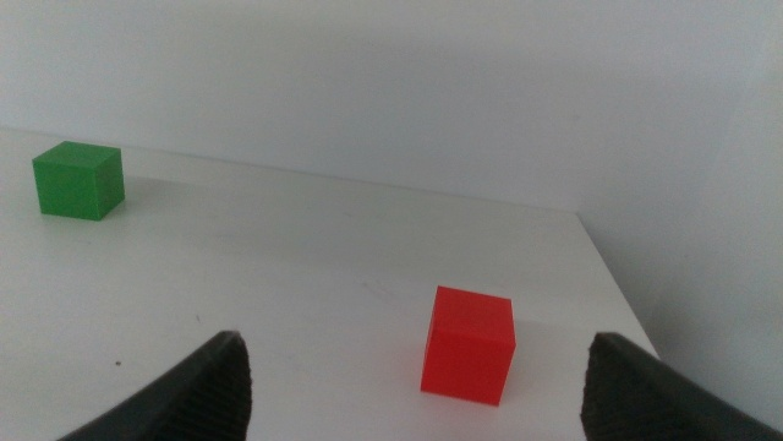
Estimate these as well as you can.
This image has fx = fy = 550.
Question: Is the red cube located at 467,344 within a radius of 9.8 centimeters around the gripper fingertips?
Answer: Nope

